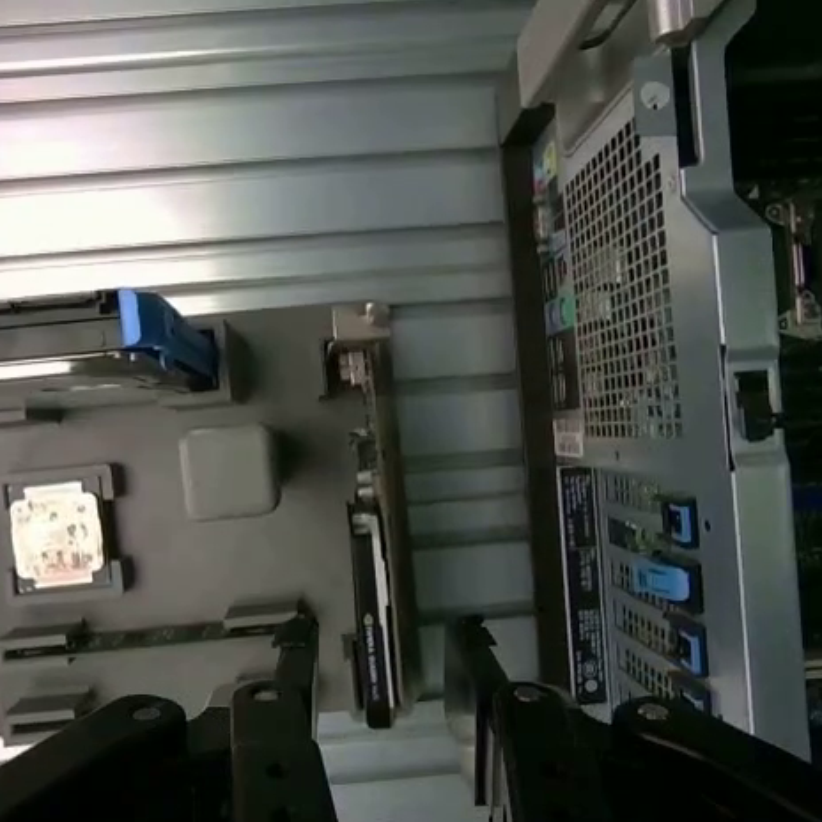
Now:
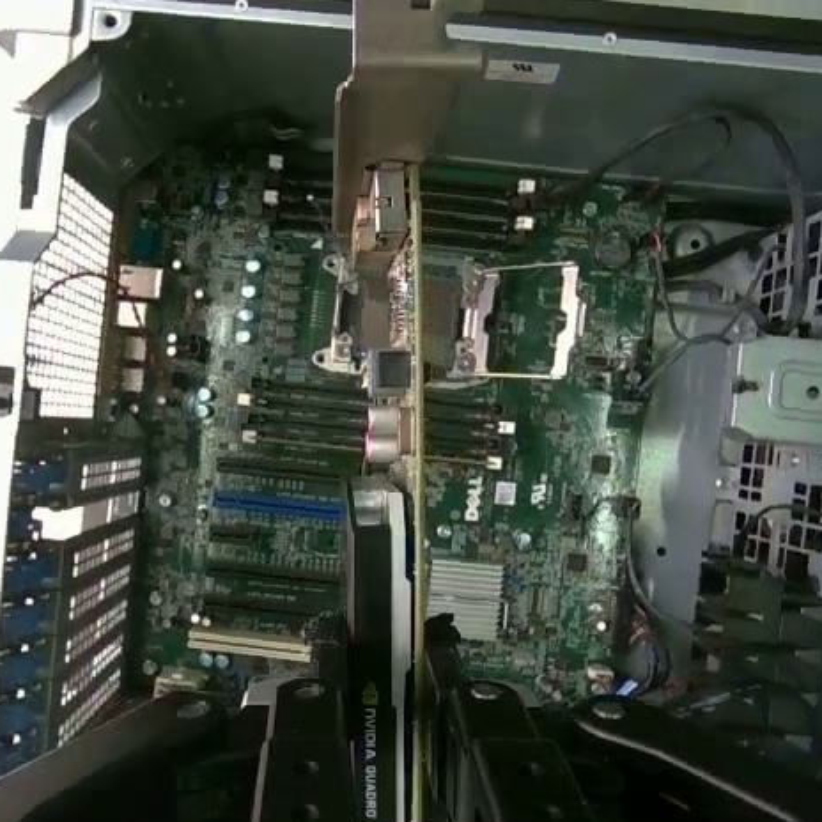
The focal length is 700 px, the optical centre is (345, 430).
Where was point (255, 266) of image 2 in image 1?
hidden
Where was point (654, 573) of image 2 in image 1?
out of view
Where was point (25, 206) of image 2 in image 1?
[687, 162]
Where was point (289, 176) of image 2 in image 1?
hidden
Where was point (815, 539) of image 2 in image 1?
out of view
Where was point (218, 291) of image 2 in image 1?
hidden
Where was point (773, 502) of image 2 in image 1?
out of view
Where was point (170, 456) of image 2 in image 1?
hidden
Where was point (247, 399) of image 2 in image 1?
hidden
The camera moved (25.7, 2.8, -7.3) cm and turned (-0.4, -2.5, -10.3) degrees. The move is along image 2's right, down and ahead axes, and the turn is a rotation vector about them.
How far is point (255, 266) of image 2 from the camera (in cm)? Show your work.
Match in image 1: hidden, so can't triangulate
Depth ≈ 40.7 cm
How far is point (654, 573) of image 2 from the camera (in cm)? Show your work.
Match in image 1: out of view, so can't triangulate
Depth ≈ 42.0 cm
